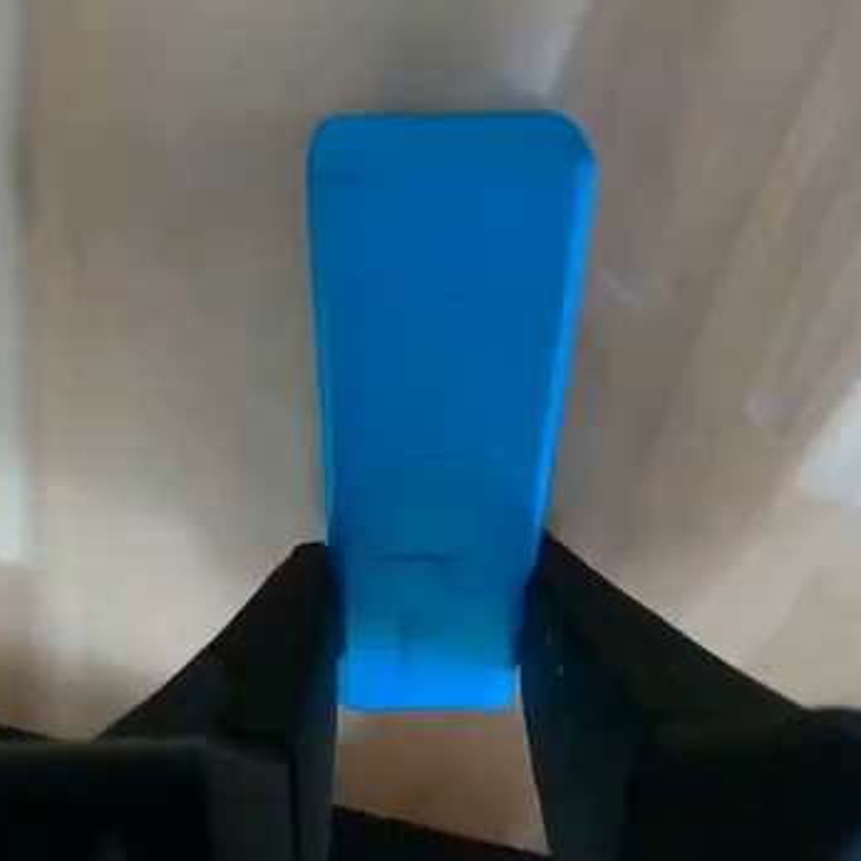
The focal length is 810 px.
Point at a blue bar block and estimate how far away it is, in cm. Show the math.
Pixel: (447, 363)
Endpoints: (321, 410), (562, 410)
Span in pixels = 562 - 321 = 241 px
Physical span ≈ 2.3 cm
Depth = focal length × physical span / span in pixels = 810 × 2.3 / 241 = 7.7 cm
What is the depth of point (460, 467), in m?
0.08
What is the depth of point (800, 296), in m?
0.09
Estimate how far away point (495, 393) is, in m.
0.08
